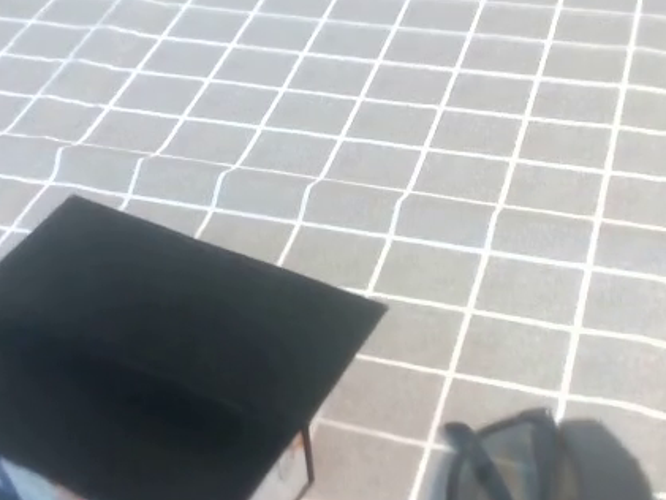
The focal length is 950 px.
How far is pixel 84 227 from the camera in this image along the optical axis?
0.431 meters

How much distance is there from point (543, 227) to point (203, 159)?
19.1 cm

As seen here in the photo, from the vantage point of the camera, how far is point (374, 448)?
38.4cm

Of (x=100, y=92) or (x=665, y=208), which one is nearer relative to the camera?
(x=665, y=208)

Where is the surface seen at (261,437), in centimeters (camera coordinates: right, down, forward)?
(-2.6, 6.8, 34.2)

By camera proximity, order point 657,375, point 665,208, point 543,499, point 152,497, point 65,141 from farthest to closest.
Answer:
point 65,141
point 665,208
point 657,375
point 543,499
point 152,497

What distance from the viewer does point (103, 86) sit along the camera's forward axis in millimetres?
598

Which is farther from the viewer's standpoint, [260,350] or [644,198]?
[644,198]

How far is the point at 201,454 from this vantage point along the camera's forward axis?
33.7cm

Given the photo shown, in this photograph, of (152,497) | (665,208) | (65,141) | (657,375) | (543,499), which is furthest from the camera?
(65,141)

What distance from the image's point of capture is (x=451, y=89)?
0.576m

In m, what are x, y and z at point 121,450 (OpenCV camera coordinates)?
(-0.077, 0.072, 0.340)

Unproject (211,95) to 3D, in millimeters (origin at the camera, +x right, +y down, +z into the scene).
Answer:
(-74, -93, 584)

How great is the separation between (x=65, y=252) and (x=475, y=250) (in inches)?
7.64

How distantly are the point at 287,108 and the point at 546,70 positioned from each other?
15.9 cm

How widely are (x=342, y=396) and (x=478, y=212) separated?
13.8cm

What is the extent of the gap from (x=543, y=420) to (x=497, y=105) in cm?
23.0

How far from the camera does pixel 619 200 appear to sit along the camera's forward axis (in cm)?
49.2

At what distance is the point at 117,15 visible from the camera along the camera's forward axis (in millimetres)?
664

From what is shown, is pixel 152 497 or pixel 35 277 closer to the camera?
pixel 152 497

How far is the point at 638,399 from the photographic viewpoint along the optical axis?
0.396m

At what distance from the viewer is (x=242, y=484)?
12.91 inches

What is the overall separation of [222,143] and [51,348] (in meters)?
0.202
